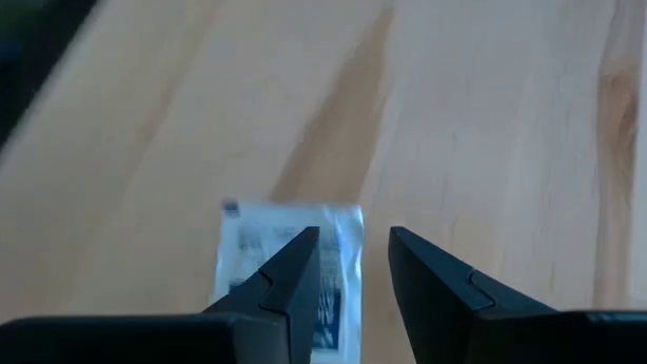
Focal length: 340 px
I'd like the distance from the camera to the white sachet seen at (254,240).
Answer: About 11.7 centimetres.
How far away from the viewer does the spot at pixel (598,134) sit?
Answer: About 12.8 centimetres.
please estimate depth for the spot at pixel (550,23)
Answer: About 14.4 centimetres.
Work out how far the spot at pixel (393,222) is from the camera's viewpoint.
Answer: About 12.0 centimetres.
